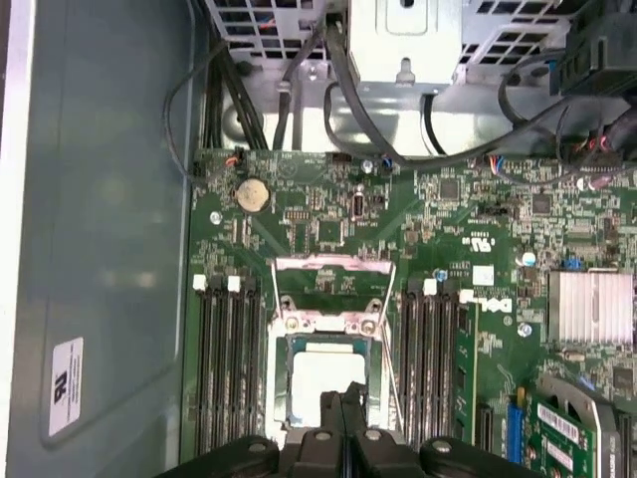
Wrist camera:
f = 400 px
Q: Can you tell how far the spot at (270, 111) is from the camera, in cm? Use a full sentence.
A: The camera depth at the spot at (270, 111) is 27.0 cm.
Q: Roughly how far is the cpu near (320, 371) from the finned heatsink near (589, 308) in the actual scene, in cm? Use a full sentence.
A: The actual distance between the cpu near (320, 371) and the finned heatsink near (589, 308) is close to 16.7 cm.
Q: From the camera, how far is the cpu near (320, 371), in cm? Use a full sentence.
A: The camera sees the cpu near (320, 371) at a depth of 23.7 cm.
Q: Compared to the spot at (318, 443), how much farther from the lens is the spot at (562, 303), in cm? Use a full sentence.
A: The front-to-back separation from the spot at (318, 443) back to the spot at (562, 303) is 13.3 cm.
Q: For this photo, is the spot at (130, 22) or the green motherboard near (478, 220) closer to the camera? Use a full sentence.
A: Looking at the spot at (130, 22) and the green motherboard near (478, 220), what sits nearer the lens is the spot at (130, 22).
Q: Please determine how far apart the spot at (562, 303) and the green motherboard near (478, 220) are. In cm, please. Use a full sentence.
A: The spot at (562, 303) and the green motherboard near (478, 220) sit about 7.0 cm from each other.
